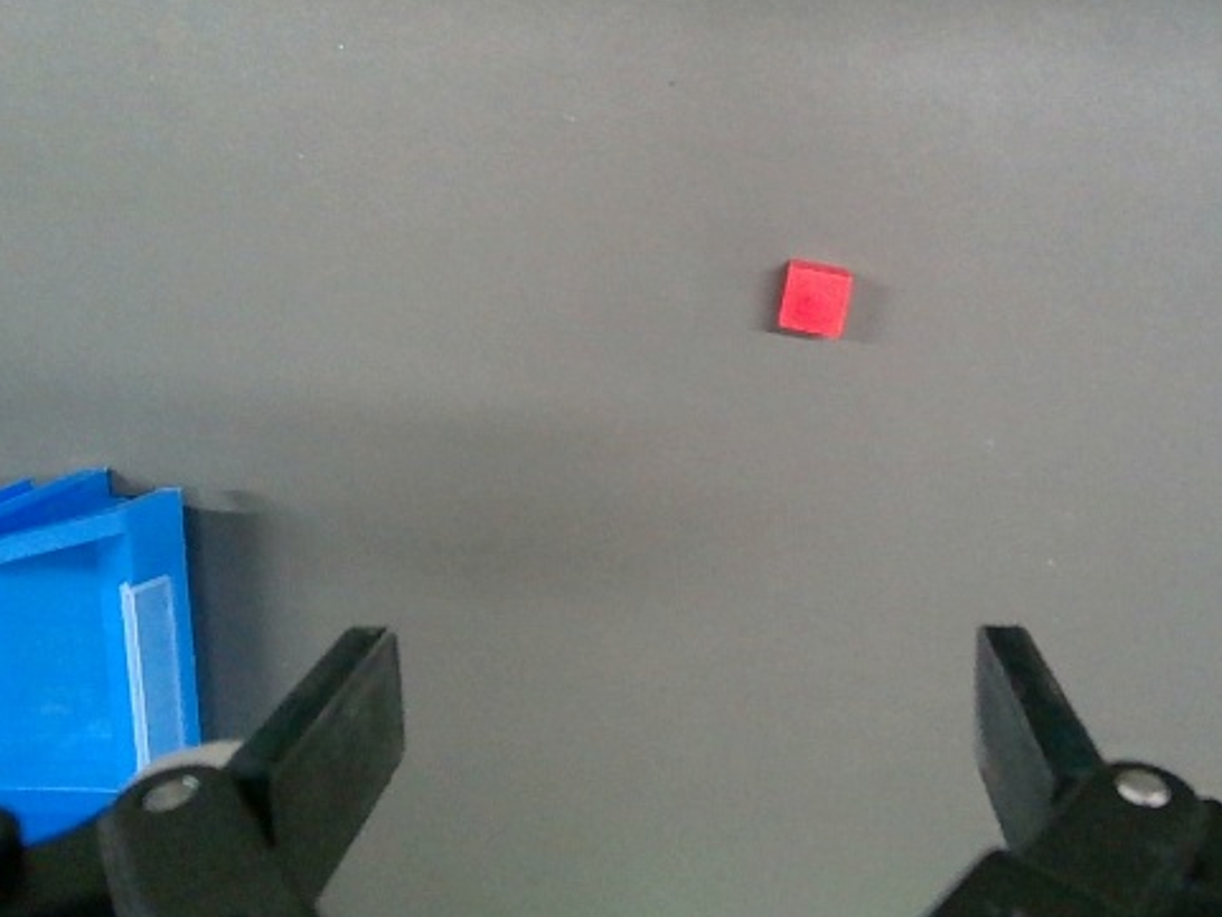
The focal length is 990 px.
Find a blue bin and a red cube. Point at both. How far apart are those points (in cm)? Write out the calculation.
Blue bin: at (52, 590), depth ≈ 64.1 cm
Red cube: at (814, 311), depth ≈ 56.6 cm
Gap across the image ≈ 52.8 cm
Depth gap = 64.1 - 56.6 = 7.5 cm
Straight-line distance = √(gap across the image² + depth gap²) = √(52.8² + 7.5²) = 53.3 cm
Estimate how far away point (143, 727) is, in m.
0.574
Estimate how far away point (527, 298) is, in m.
0.602
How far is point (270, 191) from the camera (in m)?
0.598
